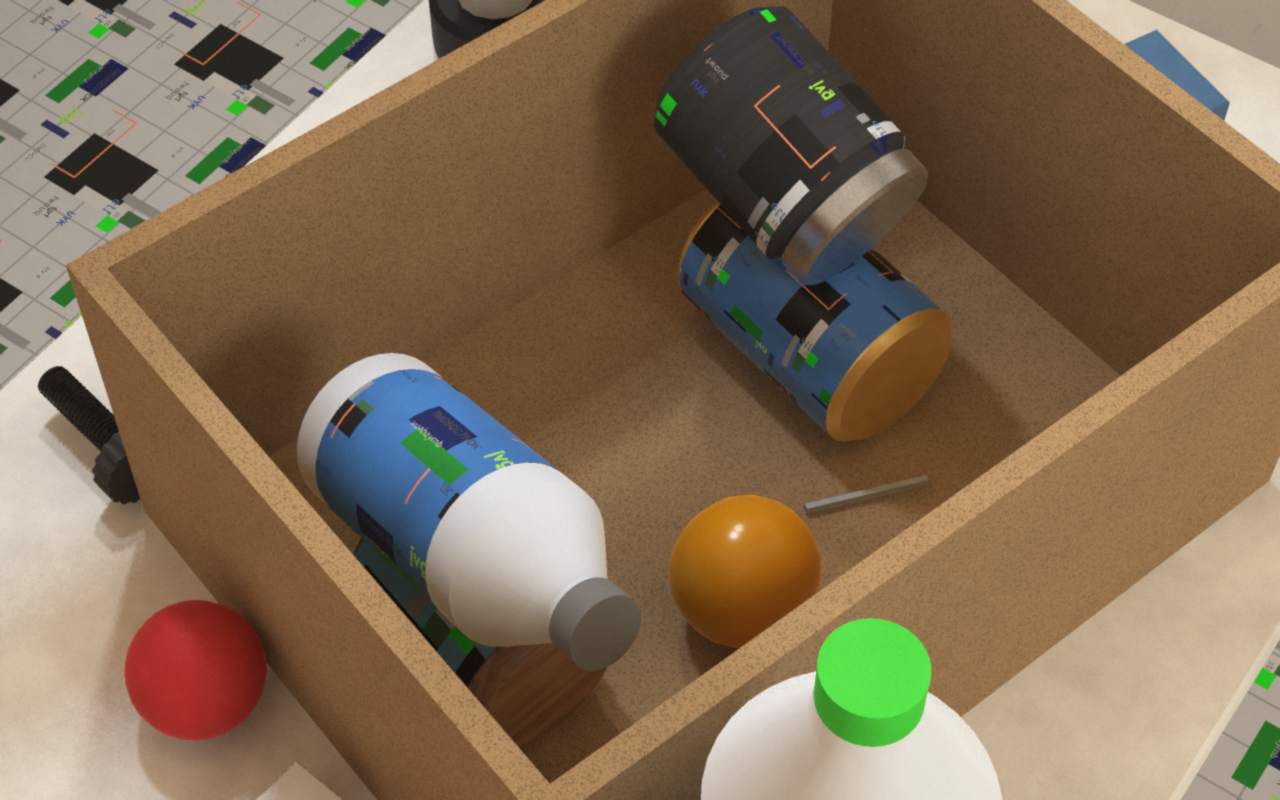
Operator: Camera-to-surface at (327, 16) range in inches? Leave out the unit.
Robot: 89.9
Operator: Give the depth of the jar seen at (788, 143) relative to the camera. Report lengths in inches. Leave out the unit.
Robot: 36.1
Operator: The bottle seen at (465, 511) and the surface at (879, 447): how much farther off is the second one in inches? Leave out the unit.
Robot: 8.5
Operator: Measured from the camera, is the surface at (593, 477) farther than the surface at (224, 35)?
Robot: No
Operator: Distance of the ball seen at (195, 670) from the lens in inches? Leave out the unit.
Robot: 34.9
Operator: Say which is more distant from the camera: the surface at (694, 455) or the surface at (727, 752).
Robot: surface at (694, 455)
Operator: Checking: how far is the surface at (299, 590) from my camera right now in inches? Leave out the unit.
Robot: 32.5
